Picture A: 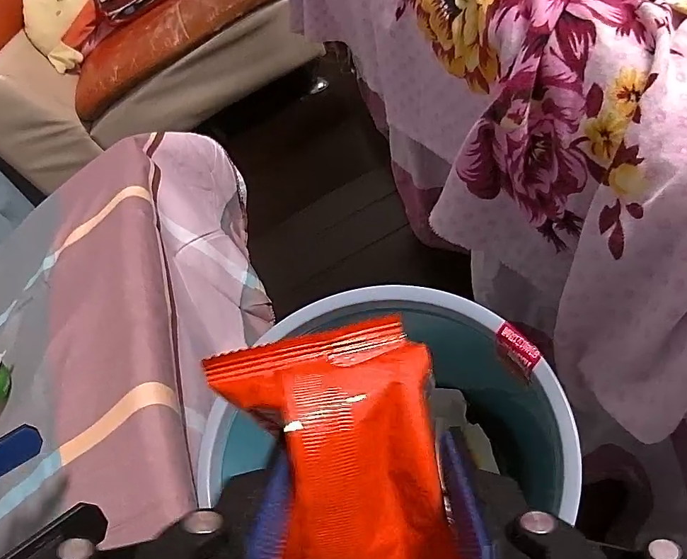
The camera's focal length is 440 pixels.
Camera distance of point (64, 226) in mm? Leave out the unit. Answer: 385
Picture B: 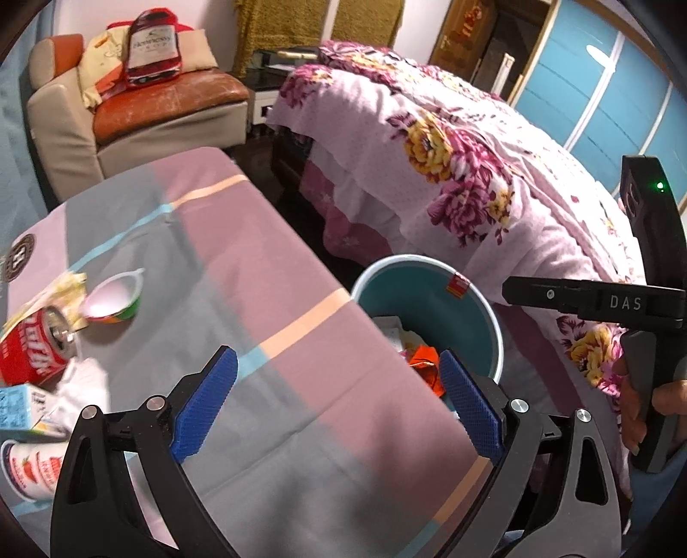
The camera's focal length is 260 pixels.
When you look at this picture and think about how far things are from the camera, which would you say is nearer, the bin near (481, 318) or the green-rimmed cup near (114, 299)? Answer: green-rimmed cup
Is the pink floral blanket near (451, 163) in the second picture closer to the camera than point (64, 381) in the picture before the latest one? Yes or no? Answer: No
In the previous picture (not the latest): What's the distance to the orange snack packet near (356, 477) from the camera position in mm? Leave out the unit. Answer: 98
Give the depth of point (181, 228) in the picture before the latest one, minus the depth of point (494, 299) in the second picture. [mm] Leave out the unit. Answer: 57
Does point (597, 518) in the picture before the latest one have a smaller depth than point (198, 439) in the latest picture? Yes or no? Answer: No
